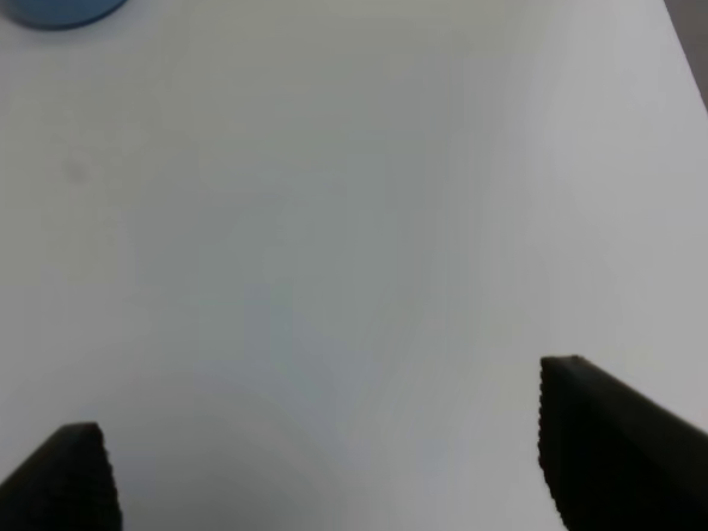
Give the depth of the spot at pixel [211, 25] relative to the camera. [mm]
489
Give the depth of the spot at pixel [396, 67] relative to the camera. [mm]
462
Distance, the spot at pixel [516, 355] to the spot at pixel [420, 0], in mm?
263
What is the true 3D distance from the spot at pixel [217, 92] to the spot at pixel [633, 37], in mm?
266
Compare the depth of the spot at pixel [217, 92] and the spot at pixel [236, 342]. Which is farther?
spot at pixel [217, 92]
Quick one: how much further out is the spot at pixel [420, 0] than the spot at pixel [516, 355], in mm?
136
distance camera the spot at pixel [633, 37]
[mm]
466
